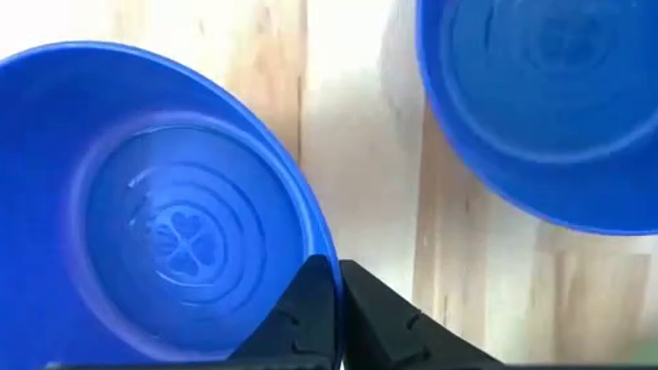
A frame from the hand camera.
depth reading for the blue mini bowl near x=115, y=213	14 cm.
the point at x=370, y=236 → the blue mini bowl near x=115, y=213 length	10 cm.
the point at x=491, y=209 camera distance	17 cm.
